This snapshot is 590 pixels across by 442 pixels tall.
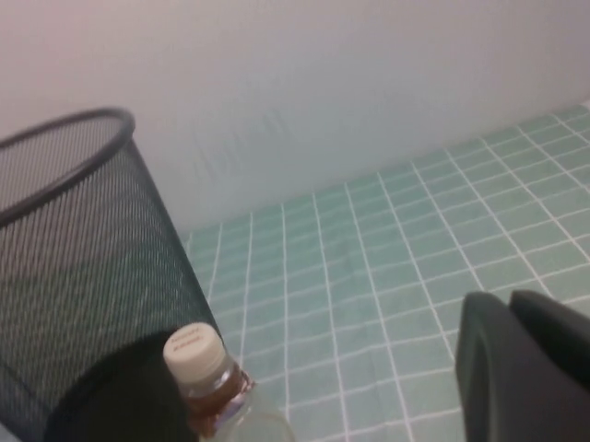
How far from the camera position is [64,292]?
41.8 centimetres

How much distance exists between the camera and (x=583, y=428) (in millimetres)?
68

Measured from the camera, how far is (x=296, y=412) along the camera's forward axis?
49.2 cm

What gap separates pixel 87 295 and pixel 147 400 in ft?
0.361

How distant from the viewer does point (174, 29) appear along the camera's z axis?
678mm

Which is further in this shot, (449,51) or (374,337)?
(449,51)

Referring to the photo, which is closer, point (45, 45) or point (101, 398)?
point (101, 398)

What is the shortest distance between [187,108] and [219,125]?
0.155 feet

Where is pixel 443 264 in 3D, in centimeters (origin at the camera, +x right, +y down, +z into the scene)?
(16.3, 3.4, 60.7)

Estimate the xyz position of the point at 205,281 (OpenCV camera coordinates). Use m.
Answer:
(-0.111, 0.061, 0.701)

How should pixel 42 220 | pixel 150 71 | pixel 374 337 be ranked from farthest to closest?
1. pixel 150 71
2. pixel 374 337
3. pixel 42 220

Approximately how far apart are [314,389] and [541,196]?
36.3 centimetres

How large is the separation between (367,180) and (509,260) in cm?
27.5

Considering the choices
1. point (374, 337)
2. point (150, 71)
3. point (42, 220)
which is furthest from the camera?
point (150, 71)

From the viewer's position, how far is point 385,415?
18.43 inches

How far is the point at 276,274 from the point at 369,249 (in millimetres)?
116

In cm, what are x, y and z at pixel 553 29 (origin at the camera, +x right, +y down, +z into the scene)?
(33.8, -26.5, 73.2)

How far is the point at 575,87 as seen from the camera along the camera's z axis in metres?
0.785

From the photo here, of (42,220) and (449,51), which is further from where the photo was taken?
(449,51)

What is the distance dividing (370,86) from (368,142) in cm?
8.1

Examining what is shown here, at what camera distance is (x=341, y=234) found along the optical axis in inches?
27.97

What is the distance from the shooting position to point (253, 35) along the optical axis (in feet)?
2.267

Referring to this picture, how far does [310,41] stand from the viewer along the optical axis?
703 millimetres
